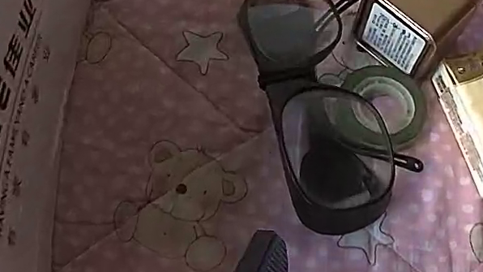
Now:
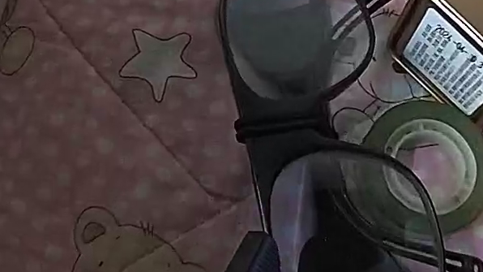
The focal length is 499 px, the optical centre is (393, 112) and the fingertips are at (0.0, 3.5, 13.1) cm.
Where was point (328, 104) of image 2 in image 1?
[314, 67]
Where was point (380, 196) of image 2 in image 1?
[351, 123]
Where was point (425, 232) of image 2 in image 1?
[381, 143]
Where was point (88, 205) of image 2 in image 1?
[159, 139]
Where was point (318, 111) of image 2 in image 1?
[309, 68]
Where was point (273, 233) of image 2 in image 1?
[284, 139]
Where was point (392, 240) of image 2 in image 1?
[359, 147]
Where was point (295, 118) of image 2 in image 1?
[294, 71]
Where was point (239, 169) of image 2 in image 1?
[260, 111]
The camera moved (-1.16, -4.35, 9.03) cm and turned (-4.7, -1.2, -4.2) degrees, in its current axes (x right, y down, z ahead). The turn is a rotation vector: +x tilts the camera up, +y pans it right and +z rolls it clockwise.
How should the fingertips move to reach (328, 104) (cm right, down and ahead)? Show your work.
In image 1: (314, 67)
Lens distortion: small
Without the rotation = (314, 67) rotated by (4.7, 1.2, 4.2) degrees = (329, 20)
Disparity in y = 20 - 104 = -84 px
Pixels from centre = 20 - 112 = -92 px
Depth = (focal length × move down - pixels from centre × move ahead) / disparity = (499 × (-4.35) - (-92) × 9.03) / (-84) = (-2170.65 - (-830.76)) / (-84) = -1339.89 / (-84) = 16.0 cm
Right of the camera = (x - centre x) × depth / focal length = (328 - 393) × 16.0 / 499 = -2.1 cm
Down from the camera = (y - centre y) × depth / focal length = (104 - 112) × 16.0 / 499 = -0.3 cm
Offset = (right, down, depth) - fingertips = (-2.1, -0.3, 16.0) - (0.0, 3.5, 13.1) = (-2.1, -3.8, 2.9) cm
Would the fingertips close on that exact spot? no
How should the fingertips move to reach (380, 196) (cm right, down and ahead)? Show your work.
In image 1: (351, 123)
Lens distortion: small
Without the rotation = (351, 123) rotated by (4.7, 1.2, 4.2) degrees = (362, 79)
Disparity in y = 79 - 196 = -117 px
Pixels from centre = 79 - 112 = -33 px
Depth = (focal length × move down - pixels from centre × move ahead) / disparity = (499 × (-4.35) - (-33) × 9.03) / (-117) = (-2170.65 - (-297.99)) / (-117) = -1872.66 / (-117) = 16.0 cm
Right of the camera = (x - centre x) × depth / focal length = (380 - 393) × 16.0 / 499 = -0.4 cm
Down from the camera = (y - centre y) × depth / focal length = (196 - 112) × 16.0 / 499 = 2.7 cm
Offset = (right, down, depth) - fingertips = (-0.4, 2.7, 16.0) - (0.0, 3.5, 13.1) = (-0.4, -0.8, 2.9) cm
Would the fingertips close on that exact spot? no
